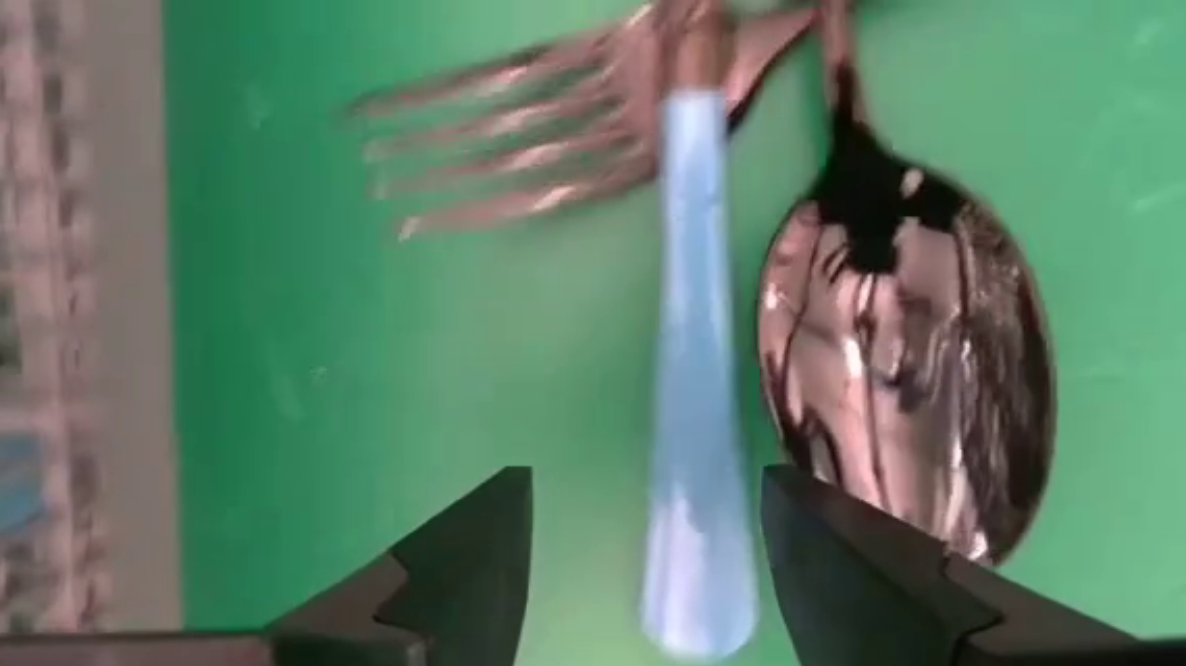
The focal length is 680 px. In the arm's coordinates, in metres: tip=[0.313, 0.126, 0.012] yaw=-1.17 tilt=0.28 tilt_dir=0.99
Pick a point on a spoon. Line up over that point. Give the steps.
Spoon: at (906, 342)
Going straight down, the gripper lands at: (665, 481)
Error right in the image ≈ 0.036 m
Error up in the image ≈ 0.026 m
Image right, in the arm's axes = (cos(yaw), sin(yaw)) = (cos(-1.17), sin(-1.17)) = (0.390, -0.921)
Image up, in the arm's axes = (-sin(yaw), cos(yaw)) = (0.921, 0.390)
Move = error right · image right + error up · image up = 0.036 · (0.390, -0.921) + 0.026 · (0.921, 0.390) = (0.038, -0.023) m
Target = tip + move = (0.313, 0.126) + (0.038, -0.023) = (0.351, 0.103) m
Length of the move = √(0.038² + (-0.023)²) = 0.044 m
Lined up to begin with (within 0.02 m)? 0.044 ≥ 0.02, so no
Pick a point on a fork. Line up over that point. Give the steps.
Fork: at (577, 132)
Going straight down, the gripper lands at: (665, 481)
Error right in the image ≈ -0.016 m
Error up in the image ≈ 0.060 m
Image right, in the arm's axes = (cos(yaw), sin(yaw)) = (cos(-1.17), sin(-1.17)) = (0.390, -0.921)
Image up, in the arm's axes = (-sin(yaw), cos(yaw)) = (0.921, 0.390)
Move = error right · image right + error up · image up = -0.016 · (0.390, -0.921) + 0.060 · (0.921, 0.390) = (0.049, 0.038) m
Target = tip + move = (0.313, 0.126) + (0.049, 0.038) = (0.362, 0.164) m
Length of the move = √(0.049² + 0.038²) = 0.062 m
Lined up to begin with (within 0.02 m)? 0.062 ≥ 0.02, so no
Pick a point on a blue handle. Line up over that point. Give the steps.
Blue handle: at (702, 606)
Going straight down, the gripper lands at: (665, 481)
Error right in the image ≈ 0.006 m
Error up in the image ≈ -0.023 m
Image right, in the arm's axes = (cos(yaw), sin(yaw)) = (cos(-1.17), sin(-1.17)) = (0.390, -0.921)
Image up, in the arm's axes = (-sin(yaw), cos(yaw)) = (0.921, 0.390)
Move = error right · image right + error up · image up = 0.006 · (0.390, -0.921) + (-0.023) · (0.921, 0.390) = (-0.019, -0.014) m
Target = tip + move = (0.313, 0.126) + (-0.019, -0.014) = (0.294, 0.112) m
Length of the move = √((-0.019)² + (-0.014)²) = 0.024 m
Lined up to begin with (within 0.02 m)? 0.024 ≥ 0.02, so no
